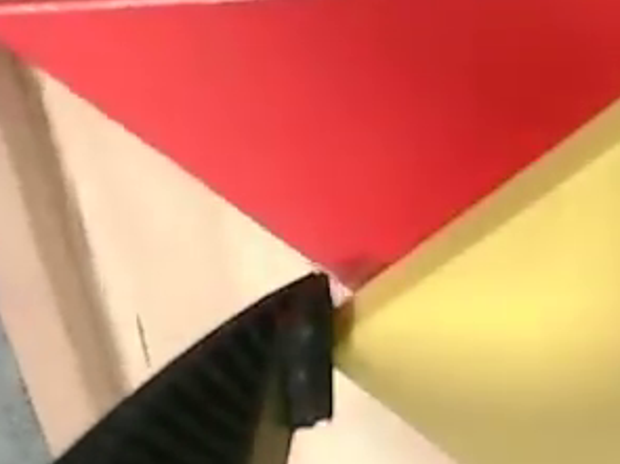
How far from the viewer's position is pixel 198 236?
0.144m

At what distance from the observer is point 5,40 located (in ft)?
0.411

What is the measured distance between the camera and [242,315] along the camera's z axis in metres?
0.115

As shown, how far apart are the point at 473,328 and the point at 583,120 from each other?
30 millimetres

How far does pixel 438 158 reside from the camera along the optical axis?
127 mm

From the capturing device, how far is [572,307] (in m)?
0.115

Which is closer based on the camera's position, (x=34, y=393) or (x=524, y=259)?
(x=524, y=259)

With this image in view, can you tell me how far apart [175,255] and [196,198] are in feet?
0.035

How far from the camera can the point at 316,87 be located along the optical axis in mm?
123

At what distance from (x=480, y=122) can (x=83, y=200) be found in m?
0.059

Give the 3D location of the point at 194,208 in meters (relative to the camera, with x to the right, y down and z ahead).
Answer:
(-0.017, -0.003, 0.141)

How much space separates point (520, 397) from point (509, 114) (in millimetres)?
37

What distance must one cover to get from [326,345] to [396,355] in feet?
0.035

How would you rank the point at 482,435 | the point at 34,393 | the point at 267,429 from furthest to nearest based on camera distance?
the point at 34,393 → the point at 482,435 → the point at 267,429

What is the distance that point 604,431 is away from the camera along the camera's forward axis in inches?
4.92

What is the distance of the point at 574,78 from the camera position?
4.63 inches

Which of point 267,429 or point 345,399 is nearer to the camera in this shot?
point 267,429

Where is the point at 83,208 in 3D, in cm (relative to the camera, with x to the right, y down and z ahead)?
(-3.3, -0.4, 14.3)

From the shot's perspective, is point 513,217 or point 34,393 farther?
point 34,393

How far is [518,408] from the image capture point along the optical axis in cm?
12.4

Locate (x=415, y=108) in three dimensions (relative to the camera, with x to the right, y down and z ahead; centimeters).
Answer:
(1.4, -1.6, 12.3)

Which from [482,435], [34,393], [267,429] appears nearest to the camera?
[267,429]

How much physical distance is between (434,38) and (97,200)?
0.183 ft
